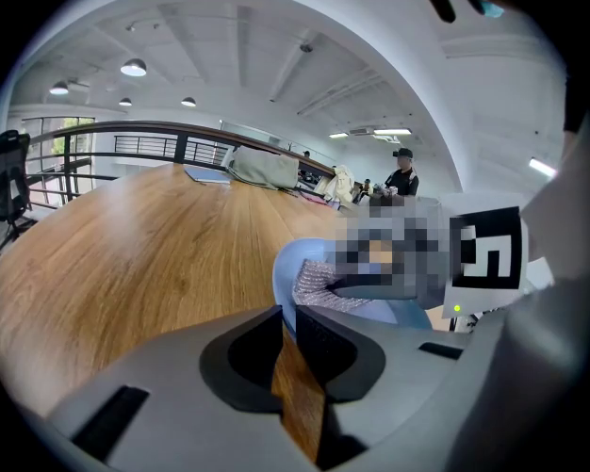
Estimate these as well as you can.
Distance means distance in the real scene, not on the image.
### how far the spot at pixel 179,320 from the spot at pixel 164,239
12.6 cm

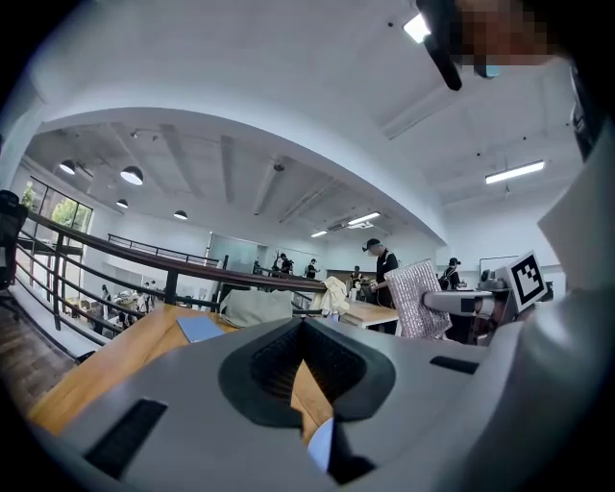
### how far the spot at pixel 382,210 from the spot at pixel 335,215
159.7 cm

